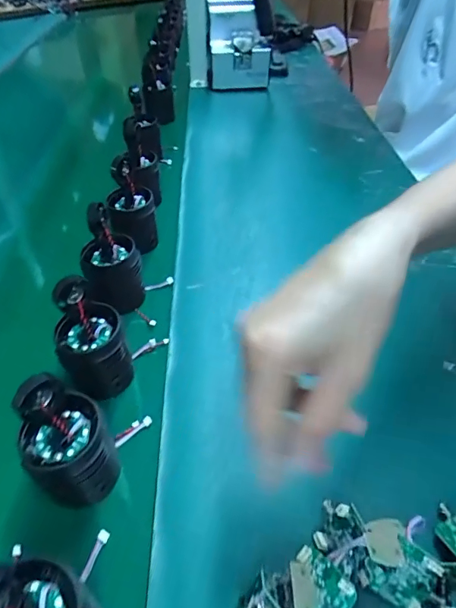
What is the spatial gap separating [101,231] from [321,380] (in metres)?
0.268

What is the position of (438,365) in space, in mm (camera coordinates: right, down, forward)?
(188, 54, 394)

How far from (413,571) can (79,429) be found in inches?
8.75

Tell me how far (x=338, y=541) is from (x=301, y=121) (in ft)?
2.240

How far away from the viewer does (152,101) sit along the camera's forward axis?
2.639 feet

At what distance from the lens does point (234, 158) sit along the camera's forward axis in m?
0.685

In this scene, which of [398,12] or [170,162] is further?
[398,12]

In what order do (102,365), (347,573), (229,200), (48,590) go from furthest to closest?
1. (229,200)
2. (102,365)
3. (347,573)
4. (48,590)

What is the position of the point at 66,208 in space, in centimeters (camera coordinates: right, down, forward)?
(-65.8, -39.1, 168.9)

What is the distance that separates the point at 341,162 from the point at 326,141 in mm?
74

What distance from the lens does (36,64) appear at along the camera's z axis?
2.214m

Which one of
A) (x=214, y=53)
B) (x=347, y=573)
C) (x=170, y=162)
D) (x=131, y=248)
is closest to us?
(x=347, y=573)

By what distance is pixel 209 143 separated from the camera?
734 mm

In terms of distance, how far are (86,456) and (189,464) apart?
86mm

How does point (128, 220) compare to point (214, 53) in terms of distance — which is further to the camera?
point (214, 53)

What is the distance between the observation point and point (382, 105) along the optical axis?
0.830 metres

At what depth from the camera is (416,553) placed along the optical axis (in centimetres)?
26.6

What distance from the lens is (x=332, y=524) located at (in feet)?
0.928

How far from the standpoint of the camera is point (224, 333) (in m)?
0.430

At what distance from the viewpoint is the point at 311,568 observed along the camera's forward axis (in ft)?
0.847

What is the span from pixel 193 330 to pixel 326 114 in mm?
582

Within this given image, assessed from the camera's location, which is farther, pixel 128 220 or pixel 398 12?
pixel 398 12

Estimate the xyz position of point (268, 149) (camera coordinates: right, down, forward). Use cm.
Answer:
(6.6, -25.4, 69.3)
